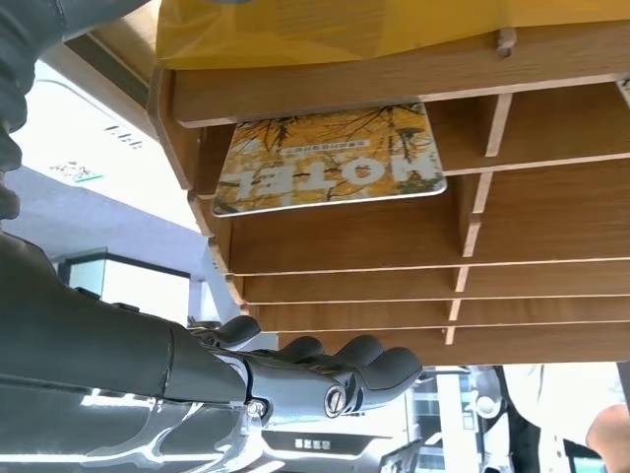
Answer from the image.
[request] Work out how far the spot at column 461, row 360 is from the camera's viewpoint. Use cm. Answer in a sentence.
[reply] The spot at column 461, row 360 lies at roughly 23.1 centimetres from the camera.
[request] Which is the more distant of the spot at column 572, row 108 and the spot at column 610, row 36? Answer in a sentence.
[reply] Of the pair the spot at column 572, row 108 and the spot at column 610, row 36, the one farther out is the spot at column 572, row 108.
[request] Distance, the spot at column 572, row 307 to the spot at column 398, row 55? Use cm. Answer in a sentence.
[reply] The distance from the spot at column 572, row 307 to the spot at column 398, row 55 is 15.8 centimetres.
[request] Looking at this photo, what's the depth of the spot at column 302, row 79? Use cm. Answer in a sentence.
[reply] From where the picture was taken, the spot at column 302, row 79 is about 12.5 centimetres away.
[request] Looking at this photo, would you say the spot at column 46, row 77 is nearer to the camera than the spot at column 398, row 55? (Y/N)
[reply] N.
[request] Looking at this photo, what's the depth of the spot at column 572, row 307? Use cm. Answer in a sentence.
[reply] Relative to the camera, the spot at column 572, row 307 sits at a depth of 20.7 centimetres.
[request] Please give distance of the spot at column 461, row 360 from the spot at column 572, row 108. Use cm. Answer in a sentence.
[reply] The straight-line distance between the spot at column 461, row 360 and the spot at column 572, row 108 is 14.3 centimetres.
